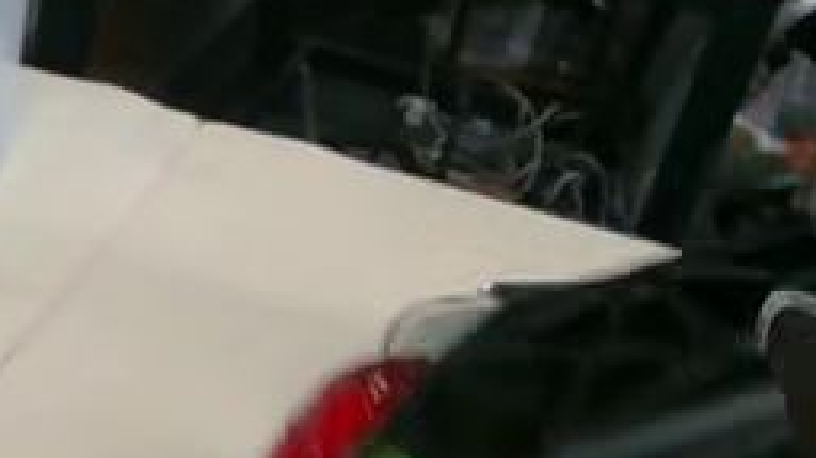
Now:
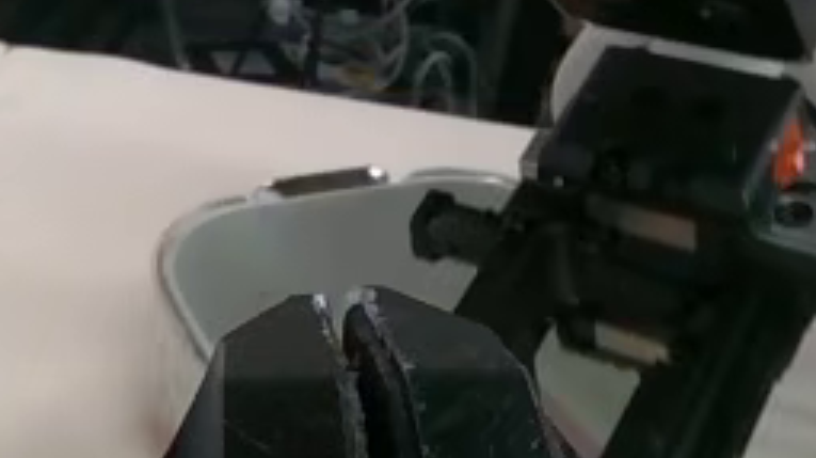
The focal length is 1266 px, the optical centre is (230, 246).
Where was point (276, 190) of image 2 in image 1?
[497, 294]
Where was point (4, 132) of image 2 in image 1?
[197, 204]
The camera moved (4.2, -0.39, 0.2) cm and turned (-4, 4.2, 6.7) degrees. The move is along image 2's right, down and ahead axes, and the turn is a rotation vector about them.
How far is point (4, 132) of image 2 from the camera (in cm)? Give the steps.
Same point in image 1: (197, 204)
Lens distortion: small
Corrected for the turn = (197, 204) rotated by (4, -4.2, -6.7) degrees = (94, 125)
Parallax in x = 94 − 4 = 90 px
Pixels from centre = 94 − 230 = -136 px
Depth = (focal length × move right − pixels from centre × move ahead) / parallax = (1266 × 4.2 − (-136) × 0.2) / 90 = (5317.2 − (-27.2)) / 90 = 5344.4 / 90 = 59.4 cm
